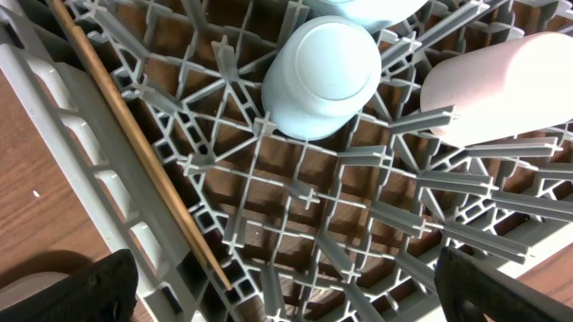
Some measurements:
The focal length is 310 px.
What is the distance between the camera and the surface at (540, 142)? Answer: 21.3 centimeters
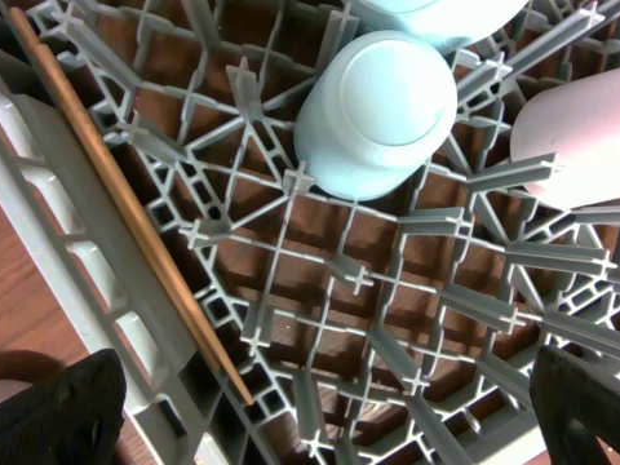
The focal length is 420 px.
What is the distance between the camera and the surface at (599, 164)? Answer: 20.0 centimeters
